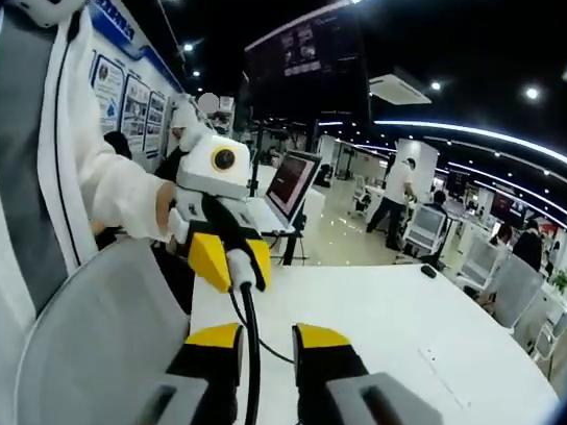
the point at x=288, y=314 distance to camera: 52 cm
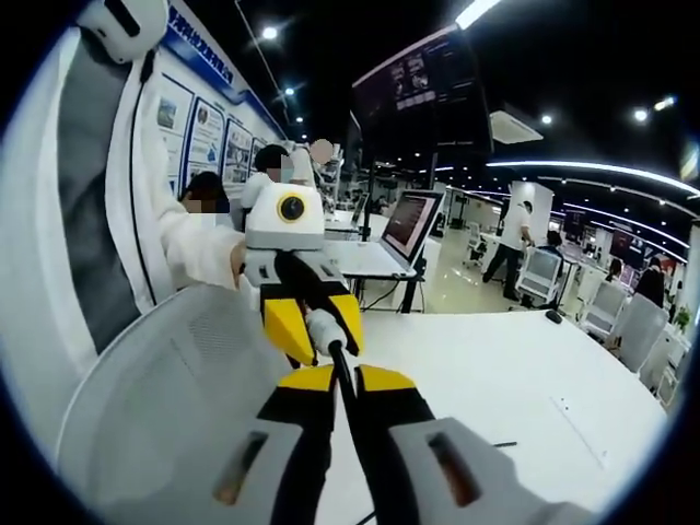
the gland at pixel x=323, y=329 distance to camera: 13 cm
